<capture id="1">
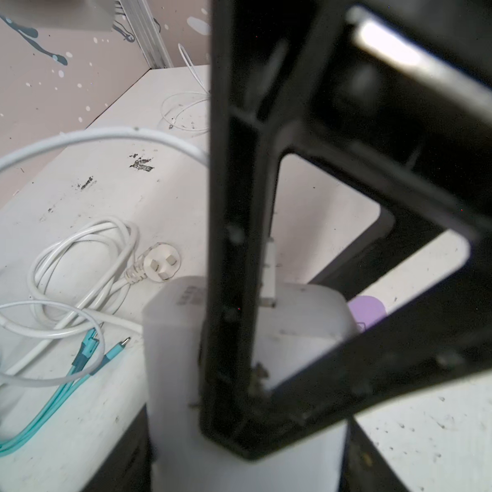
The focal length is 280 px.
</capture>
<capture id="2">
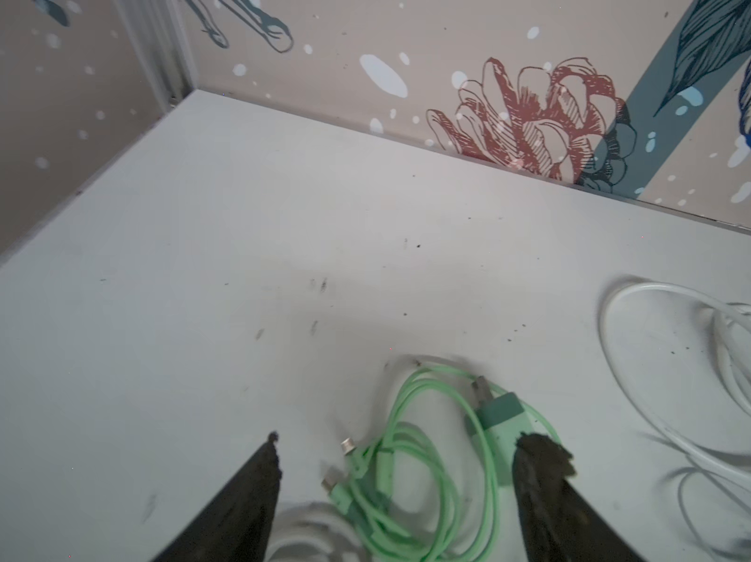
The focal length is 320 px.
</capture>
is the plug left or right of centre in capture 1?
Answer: left
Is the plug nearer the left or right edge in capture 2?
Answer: right
